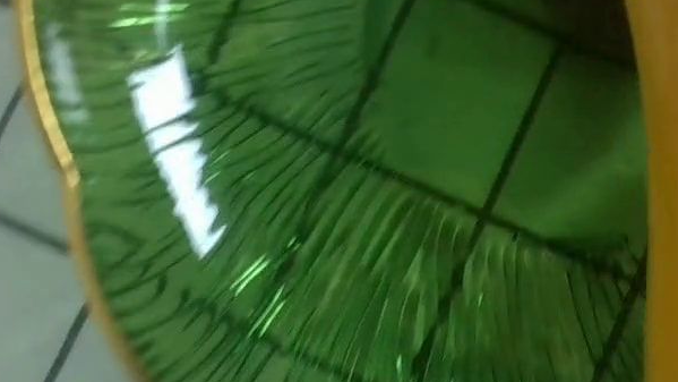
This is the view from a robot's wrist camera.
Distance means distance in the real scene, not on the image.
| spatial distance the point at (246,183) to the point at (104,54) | 1.8 inches. |
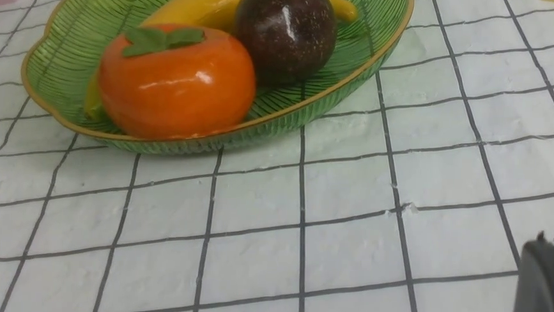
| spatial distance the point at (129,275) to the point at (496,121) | 8.0 inches. |
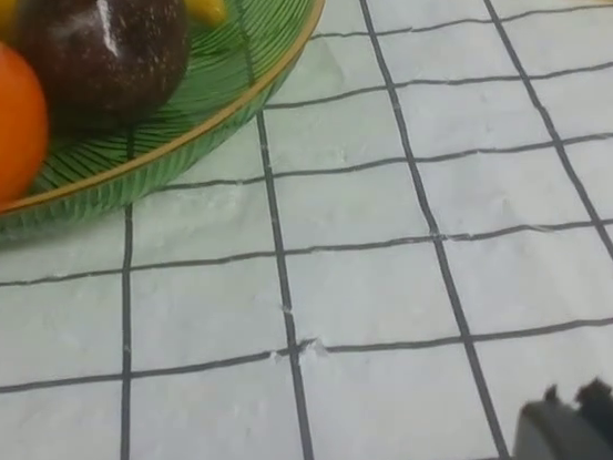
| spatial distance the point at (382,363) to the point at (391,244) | 1.8 inches. |
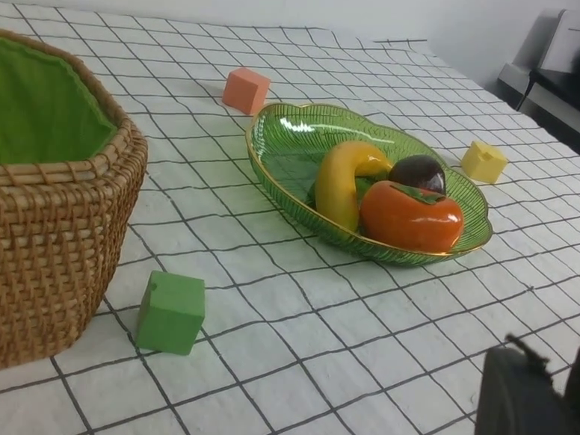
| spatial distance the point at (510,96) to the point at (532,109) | 2.3 inches. |
